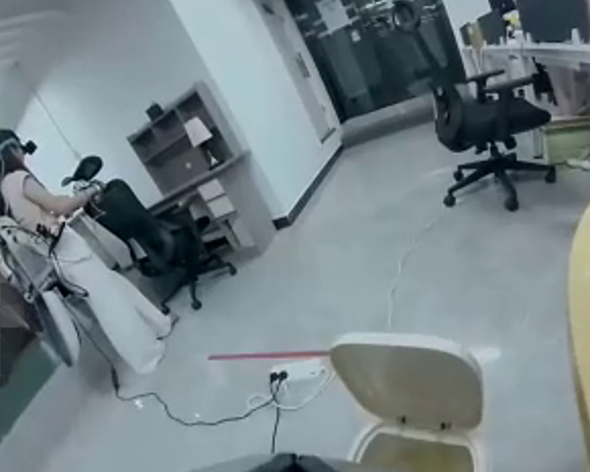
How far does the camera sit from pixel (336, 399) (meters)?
Approx. 0.945 m.
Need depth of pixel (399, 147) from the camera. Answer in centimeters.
Approx. 330.8 cm.
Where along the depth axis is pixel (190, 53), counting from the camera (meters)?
Approx. 2.135 m.
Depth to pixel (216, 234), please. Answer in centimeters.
Approx. 283.0 cm.
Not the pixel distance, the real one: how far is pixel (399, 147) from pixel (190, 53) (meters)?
Approx. 2.245 m.
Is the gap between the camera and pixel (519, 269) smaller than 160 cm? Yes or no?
Yes.
